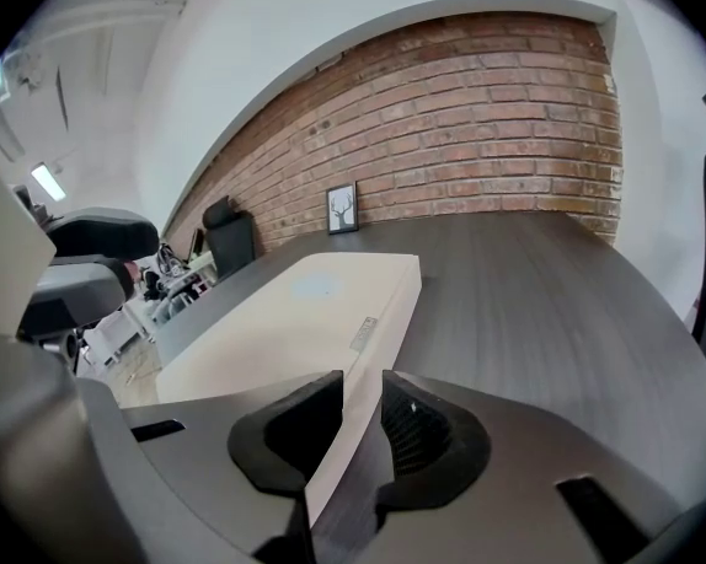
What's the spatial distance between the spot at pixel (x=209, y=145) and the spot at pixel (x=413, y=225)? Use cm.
118.9 cm

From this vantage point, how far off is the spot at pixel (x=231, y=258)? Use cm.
118.2 cm

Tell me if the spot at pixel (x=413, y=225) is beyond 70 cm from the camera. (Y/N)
N

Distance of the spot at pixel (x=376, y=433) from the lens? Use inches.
5.0 in

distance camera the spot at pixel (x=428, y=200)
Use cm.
60.1 cm

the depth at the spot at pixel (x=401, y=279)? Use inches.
7.8 in

